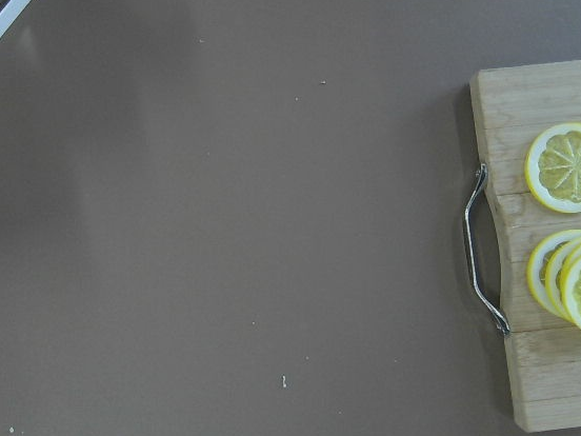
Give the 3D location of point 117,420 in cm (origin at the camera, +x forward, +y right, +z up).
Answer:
(33.0, -11.6, -13.6)

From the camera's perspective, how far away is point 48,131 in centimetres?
33.9

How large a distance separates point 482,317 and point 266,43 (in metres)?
0.24

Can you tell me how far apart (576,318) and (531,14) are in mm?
210

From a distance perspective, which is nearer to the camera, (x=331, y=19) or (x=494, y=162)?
(x=494, y=162)

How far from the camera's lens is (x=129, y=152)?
338 millimetres

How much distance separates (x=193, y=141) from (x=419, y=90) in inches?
6.38

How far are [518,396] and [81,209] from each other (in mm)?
316

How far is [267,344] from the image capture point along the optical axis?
1.092 ft

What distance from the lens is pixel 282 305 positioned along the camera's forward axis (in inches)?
13.15

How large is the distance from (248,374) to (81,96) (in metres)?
0.22

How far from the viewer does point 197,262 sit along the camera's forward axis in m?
0.34

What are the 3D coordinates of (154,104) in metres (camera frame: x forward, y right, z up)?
(0.340, -0.095, 0.079)

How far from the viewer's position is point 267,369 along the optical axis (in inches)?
13.08

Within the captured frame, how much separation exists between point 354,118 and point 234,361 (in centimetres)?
18.6

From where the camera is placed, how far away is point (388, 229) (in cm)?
33.7

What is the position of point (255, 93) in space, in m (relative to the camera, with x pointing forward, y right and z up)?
(0.341, -0.025, 0.087)

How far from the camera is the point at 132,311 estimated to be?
0.33 meters

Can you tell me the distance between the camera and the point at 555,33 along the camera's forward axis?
0.34 meters

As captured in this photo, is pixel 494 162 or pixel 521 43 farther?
pixel 521 43
